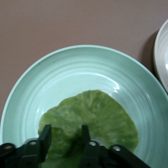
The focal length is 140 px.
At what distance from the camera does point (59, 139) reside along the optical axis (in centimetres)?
15.3

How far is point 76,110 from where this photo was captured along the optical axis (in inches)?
6.46

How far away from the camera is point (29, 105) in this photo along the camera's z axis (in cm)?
16.6

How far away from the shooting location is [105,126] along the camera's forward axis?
16.4 centimetres

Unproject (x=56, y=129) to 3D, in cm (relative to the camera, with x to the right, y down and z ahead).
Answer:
(-3.2, 5.2, 15.5)

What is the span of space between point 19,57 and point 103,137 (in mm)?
160

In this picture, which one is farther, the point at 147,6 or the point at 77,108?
the point at 147,6

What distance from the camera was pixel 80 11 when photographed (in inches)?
9.09

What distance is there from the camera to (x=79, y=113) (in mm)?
164

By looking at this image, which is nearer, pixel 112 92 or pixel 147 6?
pixel 112 92

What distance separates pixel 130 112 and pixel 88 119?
0.061 m

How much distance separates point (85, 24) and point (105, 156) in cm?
19.4

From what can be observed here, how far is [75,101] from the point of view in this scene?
0.166 metres

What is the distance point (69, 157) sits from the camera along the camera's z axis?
148 millimetres

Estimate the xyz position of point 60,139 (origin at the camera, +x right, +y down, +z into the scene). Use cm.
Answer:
(-2.7, 6.4, 15.3)

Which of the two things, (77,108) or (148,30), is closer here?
(77,108)

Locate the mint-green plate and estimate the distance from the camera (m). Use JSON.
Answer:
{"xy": [66, 70], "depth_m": 0.185}

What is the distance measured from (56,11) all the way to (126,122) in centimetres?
20.4

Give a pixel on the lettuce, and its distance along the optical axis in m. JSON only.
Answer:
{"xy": [101, 115], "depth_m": 0.165}
